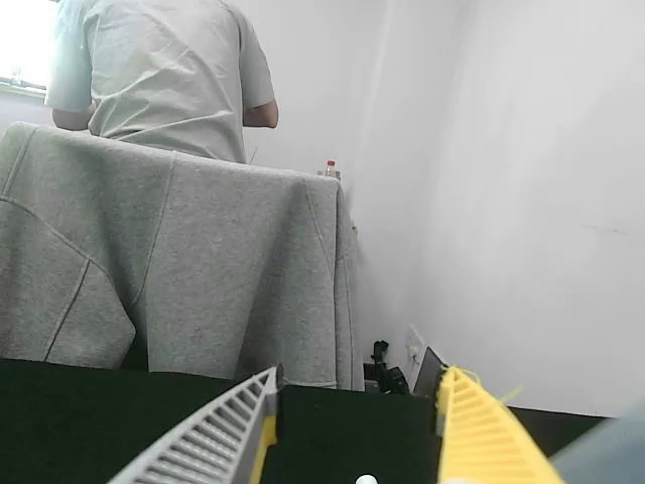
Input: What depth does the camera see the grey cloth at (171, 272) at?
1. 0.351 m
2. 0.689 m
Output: 2
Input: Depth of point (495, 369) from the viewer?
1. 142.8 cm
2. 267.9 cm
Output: 1
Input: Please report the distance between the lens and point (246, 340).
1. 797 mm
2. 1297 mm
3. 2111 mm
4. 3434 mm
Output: 1
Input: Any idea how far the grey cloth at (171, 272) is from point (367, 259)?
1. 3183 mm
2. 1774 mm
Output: 2
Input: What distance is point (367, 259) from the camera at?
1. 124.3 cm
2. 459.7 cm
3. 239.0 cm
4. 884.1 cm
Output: 3
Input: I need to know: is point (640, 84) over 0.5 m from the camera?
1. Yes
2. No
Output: 1
